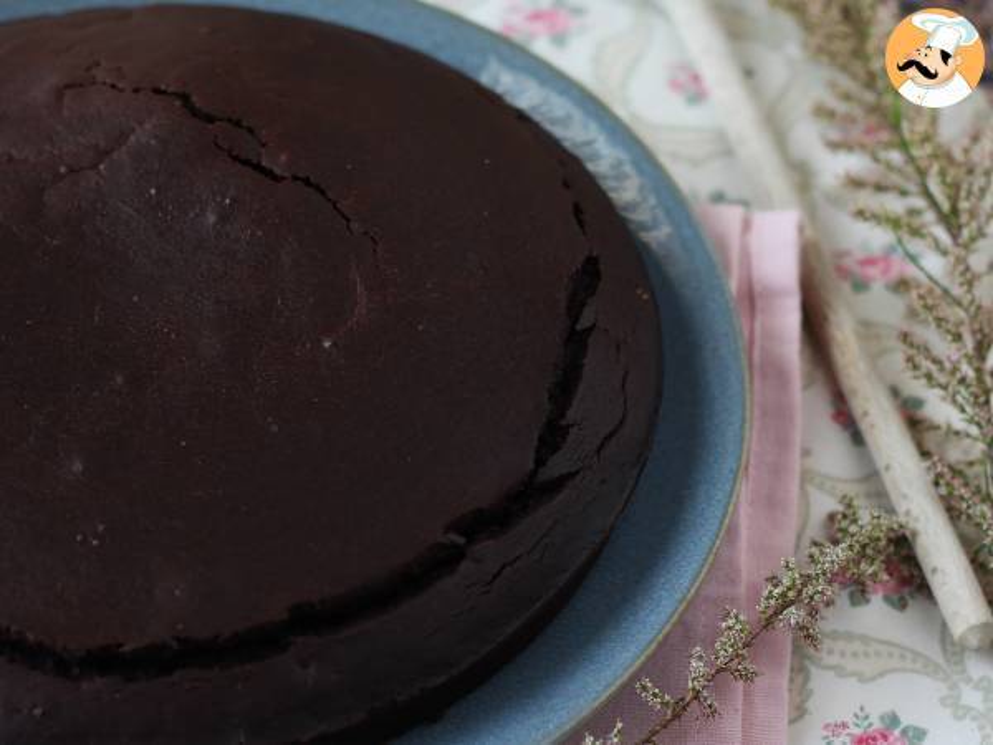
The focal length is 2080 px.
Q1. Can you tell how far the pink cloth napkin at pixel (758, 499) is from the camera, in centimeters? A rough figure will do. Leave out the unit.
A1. 66

